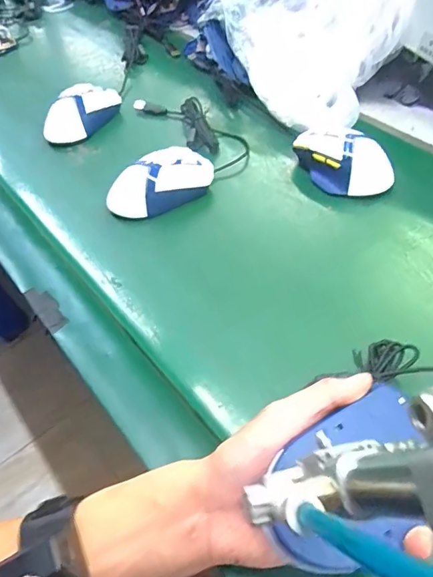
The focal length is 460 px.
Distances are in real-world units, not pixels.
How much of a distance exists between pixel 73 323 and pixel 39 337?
1062 millimetres

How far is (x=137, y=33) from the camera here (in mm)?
858

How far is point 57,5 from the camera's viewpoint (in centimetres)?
105.7

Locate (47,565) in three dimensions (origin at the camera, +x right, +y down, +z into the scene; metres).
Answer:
(-0.084, 0.138, 0.227)

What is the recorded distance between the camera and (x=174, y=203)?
0.52 meters

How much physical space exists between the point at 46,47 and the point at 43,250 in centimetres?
66.9

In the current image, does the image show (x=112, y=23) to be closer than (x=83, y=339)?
No

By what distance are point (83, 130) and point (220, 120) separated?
0.20 metres

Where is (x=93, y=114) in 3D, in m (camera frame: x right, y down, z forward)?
(-0.174, -0.247, 0.648)

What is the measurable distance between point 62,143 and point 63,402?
2.716 feet

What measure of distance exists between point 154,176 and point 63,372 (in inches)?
37.52

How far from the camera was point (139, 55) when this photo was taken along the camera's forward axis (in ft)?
2.61

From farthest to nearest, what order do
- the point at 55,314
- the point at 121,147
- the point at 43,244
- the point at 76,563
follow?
the point at 121,147 → the point at 43,244 → the point at 55,314 → the point at 76,563

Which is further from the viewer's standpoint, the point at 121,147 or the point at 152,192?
the point at 121,147

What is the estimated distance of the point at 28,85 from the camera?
915 mm

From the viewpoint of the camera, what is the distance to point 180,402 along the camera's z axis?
38.4cm

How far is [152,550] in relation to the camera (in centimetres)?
26.6

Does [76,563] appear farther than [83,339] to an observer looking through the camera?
No

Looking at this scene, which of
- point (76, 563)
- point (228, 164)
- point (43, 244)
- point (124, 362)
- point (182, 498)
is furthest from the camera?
point (228, 164)

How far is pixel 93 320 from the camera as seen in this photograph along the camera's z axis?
0.42 m

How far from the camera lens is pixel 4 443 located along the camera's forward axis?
4.078 ft

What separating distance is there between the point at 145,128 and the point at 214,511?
1.817 ft

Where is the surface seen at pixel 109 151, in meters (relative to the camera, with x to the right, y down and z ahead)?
(-0.149, -0.191, 0.635)
